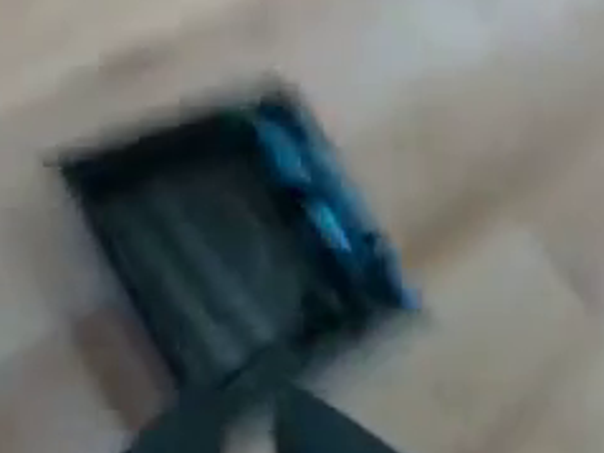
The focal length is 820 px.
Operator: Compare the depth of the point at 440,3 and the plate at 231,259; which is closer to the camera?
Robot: Of the point at 440,3 and the plate at 231,259, the shallower in depth is the plate at 231,259.
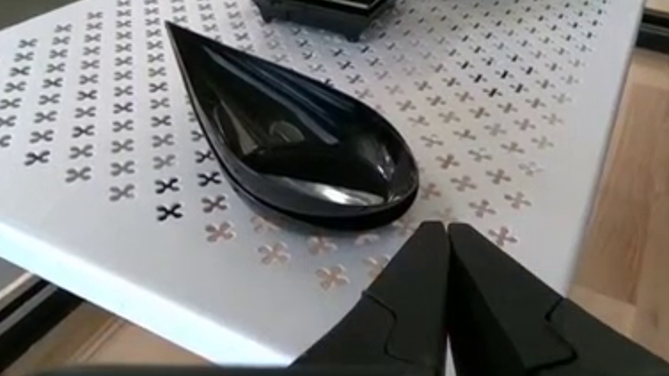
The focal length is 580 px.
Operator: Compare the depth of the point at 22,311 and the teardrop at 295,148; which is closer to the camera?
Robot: Of the point at 22,311 and the teardrop at 295,148, the shallower in depth is the teardrop at 295,148.
